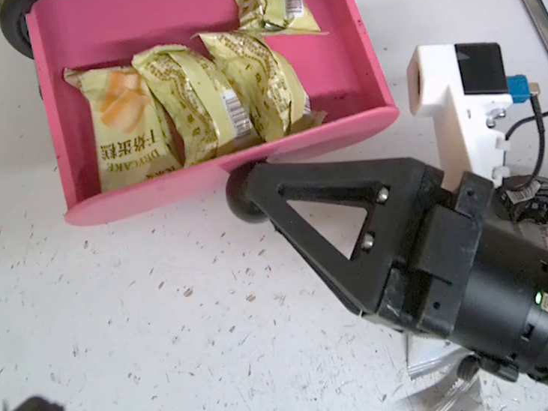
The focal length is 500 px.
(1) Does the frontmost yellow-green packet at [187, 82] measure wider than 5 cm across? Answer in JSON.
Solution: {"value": false}
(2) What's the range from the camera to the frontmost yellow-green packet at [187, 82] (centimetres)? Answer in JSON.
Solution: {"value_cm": 27.1}
